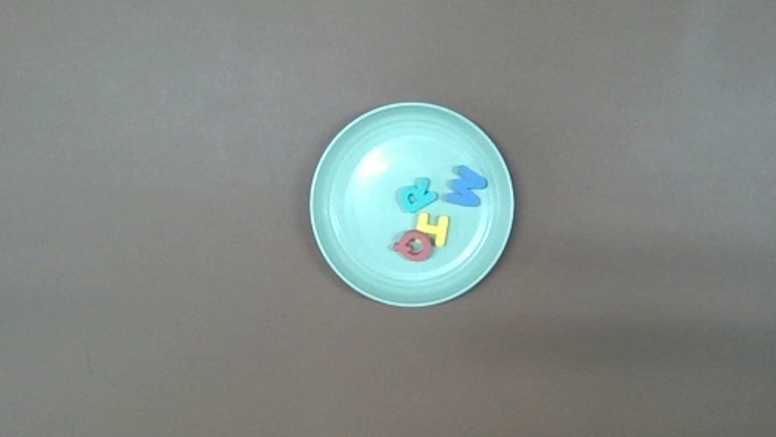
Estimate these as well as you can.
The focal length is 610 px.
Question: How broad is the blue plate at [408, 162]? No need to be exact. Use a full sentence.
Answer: For the blue plate at [408, 162], the width is 20cm.

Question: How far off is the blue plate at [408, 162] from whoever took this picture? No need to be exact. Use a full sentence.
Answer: The camera sees the blue plate at [408, 162] at a depth of 60cm.

